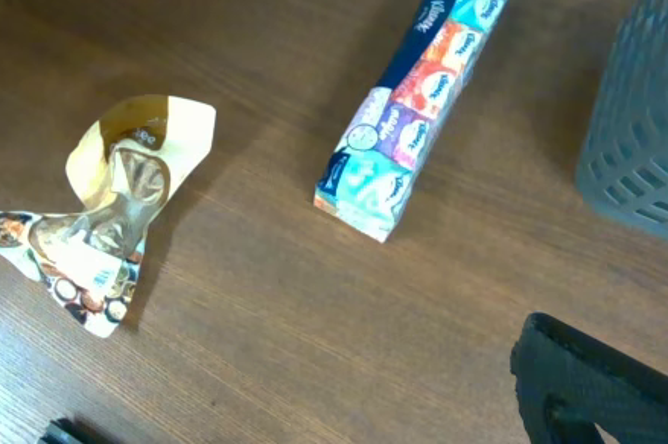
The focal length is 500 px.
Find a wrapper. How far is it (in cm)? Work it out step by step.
Location: (75, 251)
Endpoints: (39, 280), (192, 101)
Apparent span = sqrt((192 - 39)^2 + (280 - 101)^2) = 235 px
Physical span: about 19.9 cm
Depth = focal length * physical span / apparent span = 500 * 19.9 / 235 = 42.3 cm
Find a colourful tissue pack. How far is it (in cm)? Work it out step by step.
Location: (362, 192)
Endpoints: (376, 86), (443, 119)
Apparent span = sqrt((443 - 376)^2 + (119 - 86)^2) = 75 px
Physical span: about 6.4 cm
Depth = focal length * physical span / apparent span = 500 * 6.4 / 75 = 42.7 cm
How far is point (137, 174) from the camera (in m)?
0.440
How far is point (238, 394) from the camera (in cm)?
40.2
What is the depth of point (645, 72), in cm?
36.5
